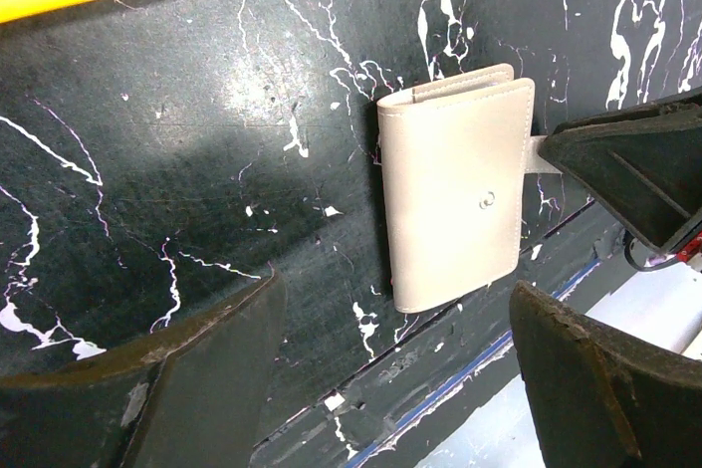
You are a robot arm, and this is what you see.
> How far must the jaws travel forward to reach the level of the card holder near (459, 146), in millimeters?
Roughly 62 mm
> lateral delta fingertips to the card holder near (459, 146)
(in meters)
0.027 m to the right
